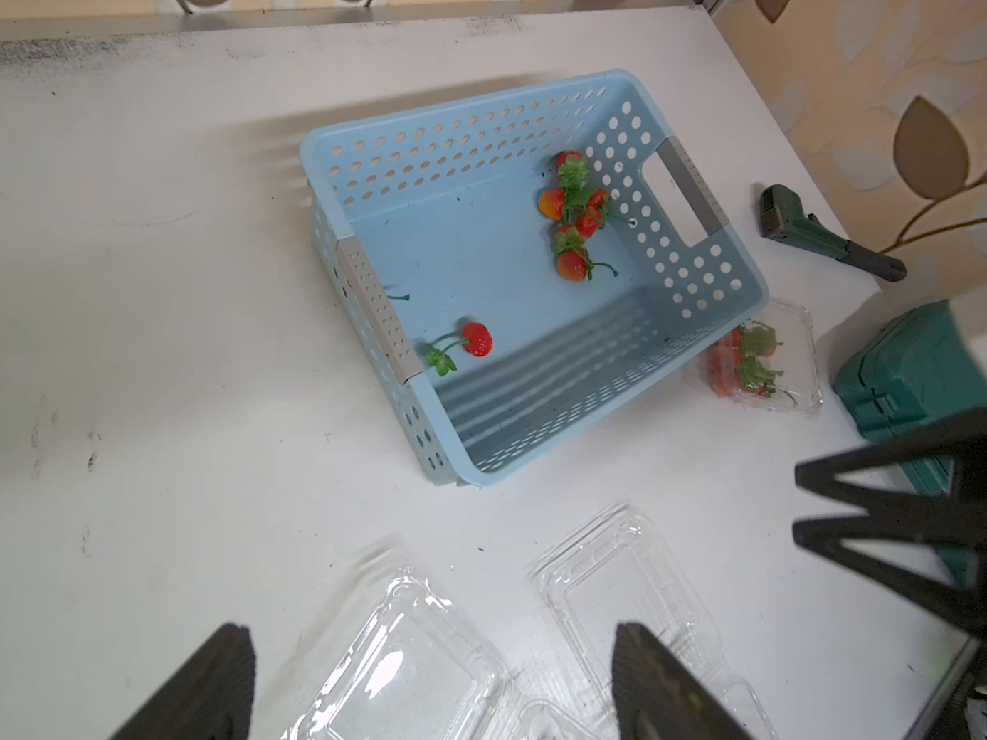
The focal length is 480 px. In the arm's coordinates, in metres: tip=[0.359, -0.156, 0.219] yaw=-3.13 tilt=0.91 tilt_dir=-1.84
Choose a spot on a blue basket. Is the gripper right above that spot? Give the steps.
Blue basket: at (429, 181)
Going straight down, the gripper lands at: (316, 610)
Gap right in the picture ≈ 0.057 m
Gap up in the picture ≈ 0.283 m
Picture right, in the arm's axes = (cos(yaw), sin(yaw)) = (cos(-3.13), sin(-3.13)) = (-1.000, -0.012)
Picture up, in the arm's axes = (-sin(yaw), cos(yaw)) = (0.012, -1.000)
Move = gap right * picture right + gap up * picture up = 0.057 * (-1.000, -0.012) + 0.283 * (0.012, -1.000) = (-0.054, -0.284) m
New position = tip + move = (0.359, -0.156) + (-0.054, -0.284) = (0.305, -0.440) m
Distance to move = sqrt((-0.054)^2 + (-0.284)^2) = 0.289 m
Lined up (within 0.02 m)? 0.289 >= 0.02, so no
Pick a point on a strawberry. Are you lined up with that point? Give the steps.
Strawberry: at (552, 199)
Going straight down, the gripper lands at: (316, 610)
Gap right in the picture ≈ 0.174 m
Gap up in the picture ≈ 0.306 m
Picture right, in the arm's axes = (cos(yaw), sin(yaw)) = (cos(-3.13), sin(-3.13)) = (-1.000, -0.012)
Picture up, in the arm's axes = (-sin(yaw), cos(yaw)) = (0.012, -1.000)
Move = gap right * picture right + gap up * picture up = 0.174 * (-1.000, -0.012) + 0.306 * (0.012, -1.000) = (-0.170, -0.308) m
New position = tip + move = (0.359, -0.156) + (-0.170, -0.308) = (0.189, -0.464) m
Distance to move = sqrt((-0.170)^2 + (-0.308)^2) = 0.352 m
Lined up (within 0.02 m)? 0.352 >= 0.02, so no
